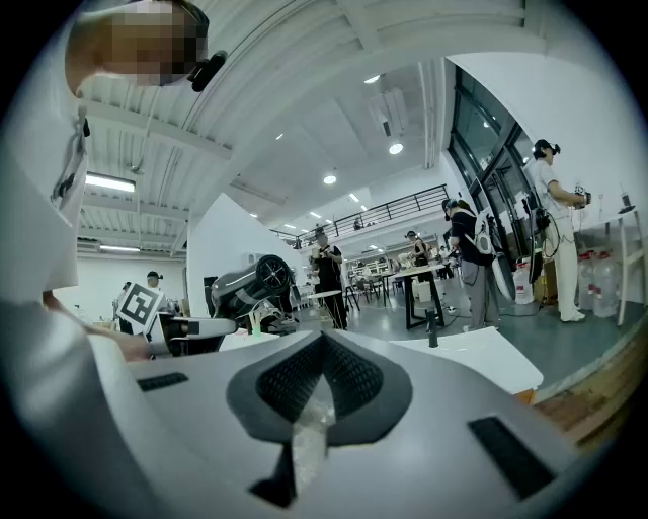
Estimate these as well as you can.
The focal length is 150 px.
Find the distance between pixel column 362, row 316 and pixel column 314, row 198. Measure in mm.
I'd say 6380 millimeters.
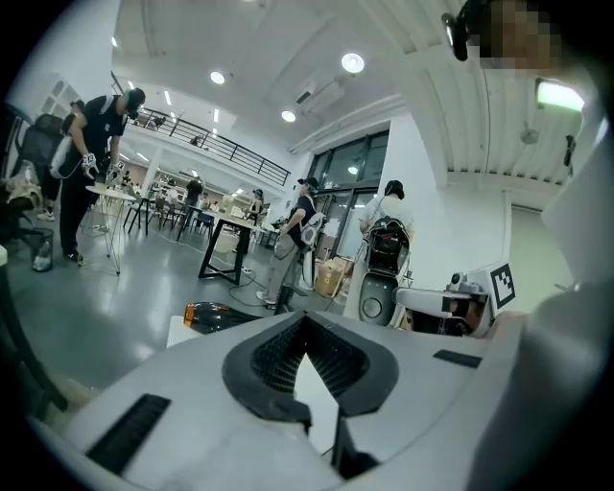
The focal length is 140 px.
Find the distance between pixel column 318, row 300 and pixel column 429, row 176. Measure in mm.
I'd say 2889 millimeters.
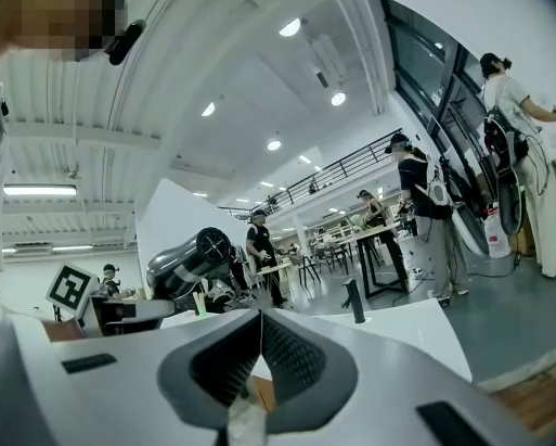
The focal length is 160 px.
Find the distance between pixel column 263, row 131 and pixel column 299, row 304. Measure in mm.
I'd say 6302 millimeters.
